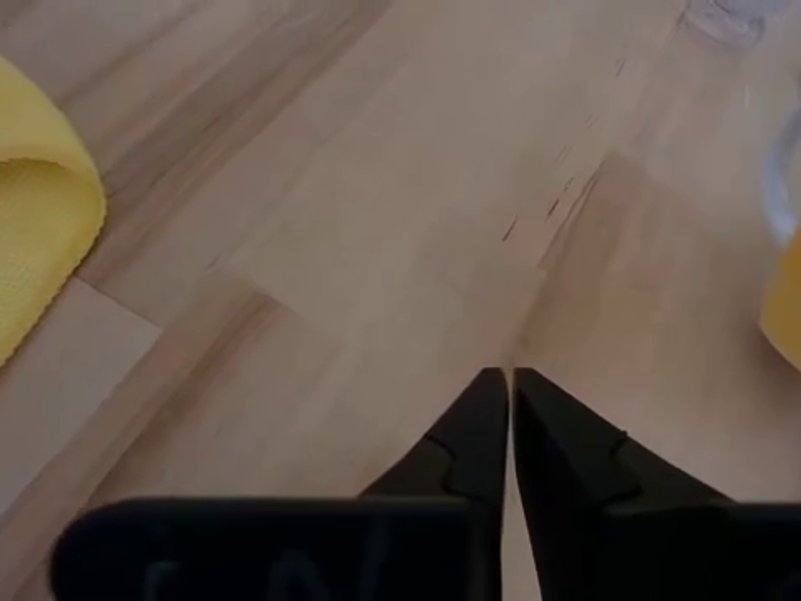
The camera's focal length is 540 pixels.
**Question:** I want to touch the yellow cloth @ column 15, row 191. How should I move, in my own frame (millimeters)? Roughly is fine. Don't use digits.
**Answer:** one hundred thirty-three millimetres left; thirty-five millimetres up; fifty millimetres forward

